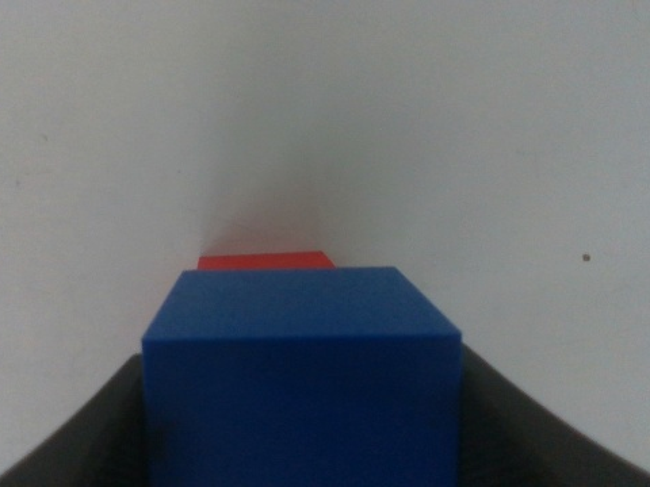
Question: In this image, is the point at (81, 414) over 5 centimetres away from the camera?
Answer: Yes

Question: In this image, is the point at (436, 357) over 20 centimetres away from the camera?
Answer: No

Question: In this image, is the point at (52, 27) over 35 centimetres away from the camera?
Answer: No

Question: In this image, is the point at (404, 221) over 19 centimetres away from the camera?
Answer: Yes

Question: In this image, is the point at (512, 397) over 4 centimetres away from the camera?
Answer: Yes

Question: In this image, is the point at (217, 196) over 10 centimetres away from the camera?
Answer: Yes

